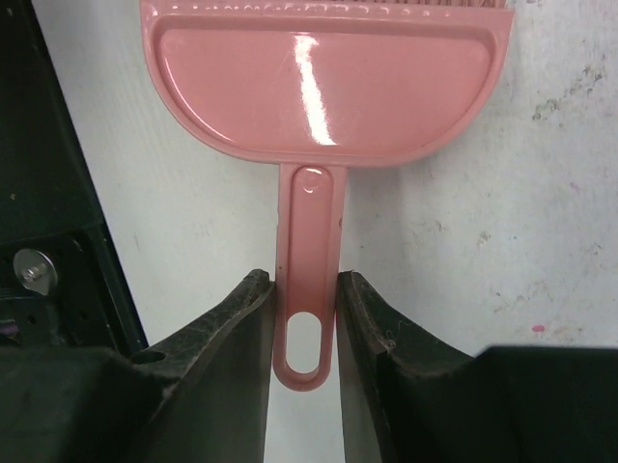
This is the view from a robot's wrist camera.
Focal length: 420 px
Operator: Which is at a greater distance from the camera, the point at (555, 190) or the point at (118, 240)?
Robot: the point at (118, 240)
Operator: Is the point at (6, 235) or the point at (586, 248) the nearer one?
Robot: the point at (586, 248)
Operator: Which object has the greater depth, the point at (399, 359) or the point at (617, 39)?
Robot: the point at (617, 39)
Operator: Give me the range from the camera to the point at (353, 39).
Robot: roughly 12.9 centimeters
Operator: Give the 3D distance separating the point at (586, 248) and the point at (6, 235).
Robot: roughly 31.2 centimeters
